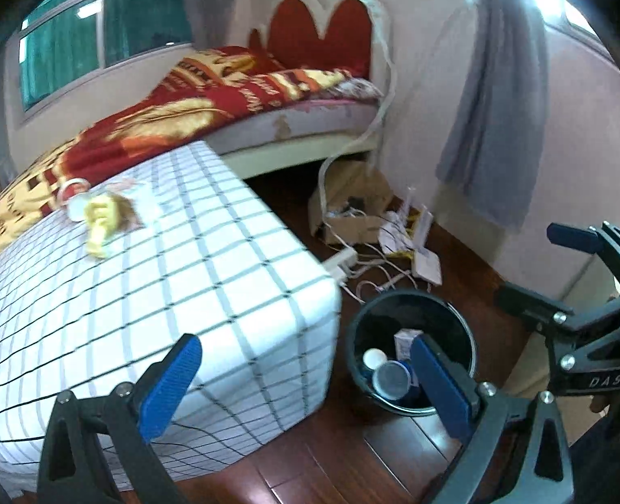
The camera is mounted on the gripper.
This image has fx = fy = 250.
Next: the wooden floor near (x=331, y=468) or the checked tablecloth near (x=230, y=273), which is closer to the camera? Tell me briefly. -> The checked tablecloth is the nearer one.
Next: pixel (x=429, y=270) or pixel (x=231, y=199), which is closer to the camera? Tell me briefly. -> Pixel (x=231, y=199) is the nearer one.
Next: pixel (x=227, y=468) or pixel (x=210, y=301), which is closer to the camera? Tell me briefly. -> Pixel (x=210, y=301) is the nearer one.
Next: pixel (x=225, y=65) or pixel (x=357, y=99), which is closer to the camera? Tell me briefly. -> Pixel (x=357, y=99) is the nearer one.
Camera distance of pixel (x=455, y=84), in centimeters? Tell me briefly. -> I'd estimate 57.1 centimeters.
How far is the wooden floor near (x=331, y=468) from the checked tablecloth near (x=230, y=273), in centimeters? Tell me briefly. -> Approximately 49.3 centimeters.
Length of the straight line joining pixel (x=225, y=65) and pixel (x=231, y=199), in centimeters? Tell me briefly. -> 127.6 centimeters or so.
